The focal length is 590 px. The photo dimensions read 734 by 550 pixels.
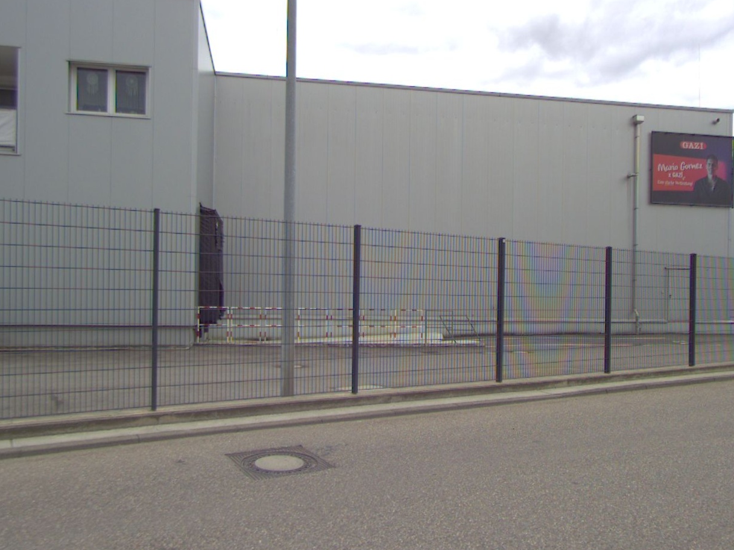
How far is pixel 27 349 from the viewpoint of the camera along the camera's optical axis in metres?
14.6

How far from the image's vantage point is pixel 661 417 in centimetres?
714

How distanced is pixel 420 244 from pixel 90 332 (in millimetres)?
12831

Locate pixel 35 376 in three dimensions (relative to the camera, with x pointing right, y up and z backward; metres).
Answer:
(-5.66, -1.66, -10.00)

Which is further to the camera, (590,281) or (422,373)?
(590,281)

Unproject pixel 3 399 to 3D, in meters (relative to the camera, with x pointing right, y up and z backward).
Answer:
(-4.46, -1.47, -7.19)

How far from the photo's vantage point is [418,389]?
794cm

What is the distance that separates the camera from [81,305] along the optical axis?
16065mm

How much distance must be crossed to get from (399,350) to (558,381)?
6.48 metres

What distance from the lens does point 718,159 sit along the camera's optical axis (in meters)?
26.6

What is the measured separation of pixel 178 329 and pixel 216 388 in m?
9.03

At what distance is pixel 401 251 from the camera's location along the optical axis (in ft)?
78.4

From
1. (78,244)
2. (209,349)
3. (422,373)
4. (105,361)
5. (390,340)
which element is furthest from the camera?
(390,340)

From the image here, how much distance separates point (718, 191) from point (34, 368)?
27060mm

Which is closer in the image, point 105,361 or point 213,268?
point 105,361

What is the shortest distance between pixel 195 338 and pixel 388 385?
424 inches

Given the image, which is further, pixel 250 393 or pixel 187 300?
pixel 187 300

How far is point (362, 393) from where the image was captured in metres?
7.51

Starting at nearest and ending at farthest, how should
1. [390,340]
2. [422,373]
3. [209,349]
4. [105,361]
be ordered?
[422,373], [105,361], [209,349], [390,340]

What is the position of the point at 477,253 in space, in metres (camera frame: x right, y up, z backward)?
(4.51, 0.82, -24.44)

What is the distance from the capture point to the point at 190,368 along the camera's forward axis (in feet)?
36.1

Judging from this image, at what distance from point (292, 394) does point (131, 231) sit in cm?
1109

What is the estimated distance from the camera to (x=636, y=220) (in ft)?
84.8
